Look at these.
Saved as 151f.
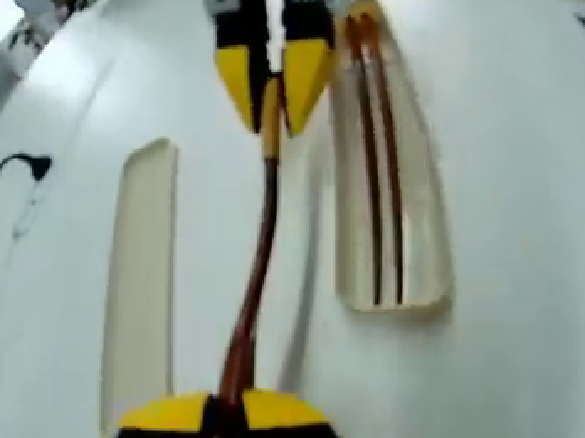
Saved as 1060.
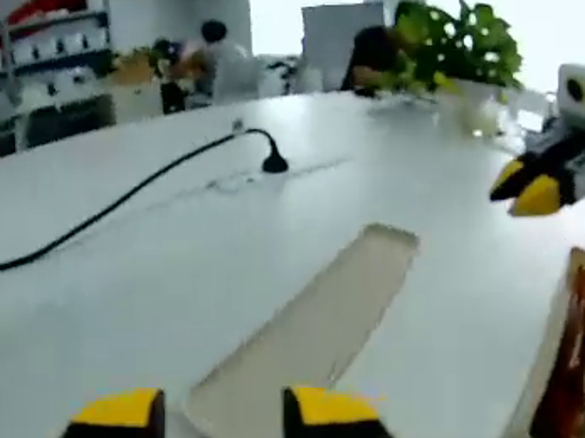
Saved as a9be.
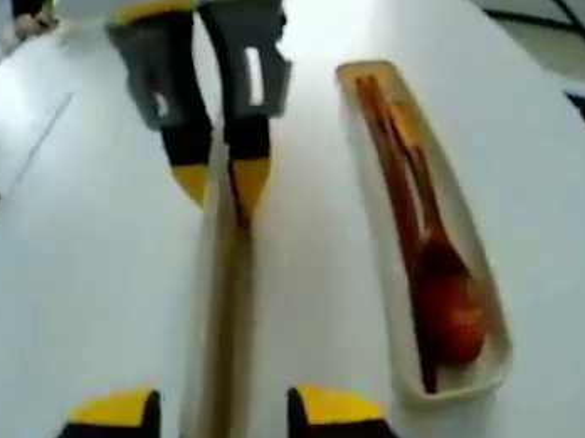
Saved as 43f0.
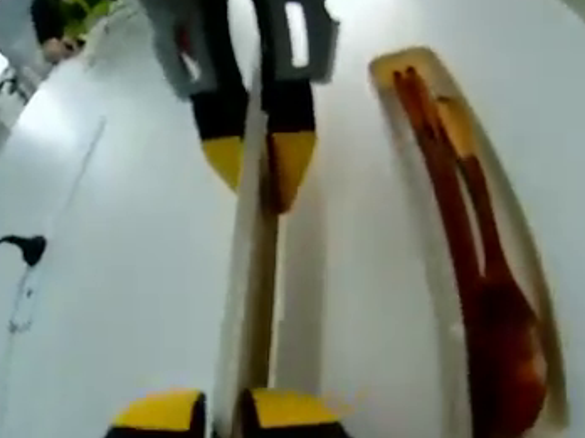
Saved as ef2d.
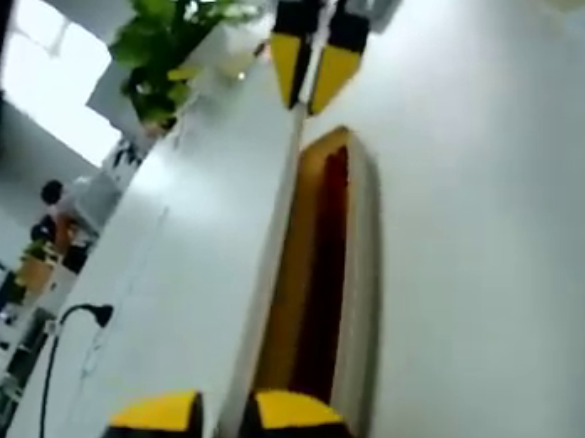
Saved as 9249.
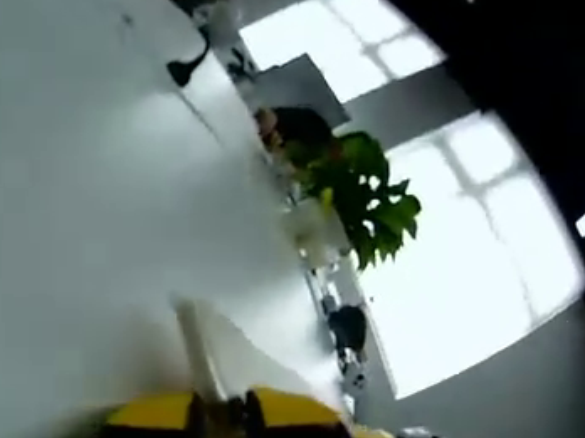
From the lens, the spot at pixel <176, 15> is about 64.5 cm away.
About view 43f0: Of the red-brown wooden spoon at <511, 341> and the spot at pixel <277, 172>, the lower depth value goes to the red-brown wooden spoon at <511, 341>.
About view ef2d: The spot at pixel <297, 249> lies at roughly 20.1 cm from the camera.
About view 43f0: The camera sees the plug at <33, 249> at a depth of 29.8 cm.
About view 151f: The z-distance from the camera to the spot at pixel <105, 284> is 22.7 cm.
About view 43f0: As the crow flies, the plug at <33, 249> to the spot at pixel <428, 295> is 36.7 cm.
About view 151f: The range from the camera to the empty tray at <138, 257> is 22.6 cm.
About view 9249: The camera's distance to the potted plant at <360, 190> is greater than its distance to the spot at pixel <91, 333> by 85.6 cm.
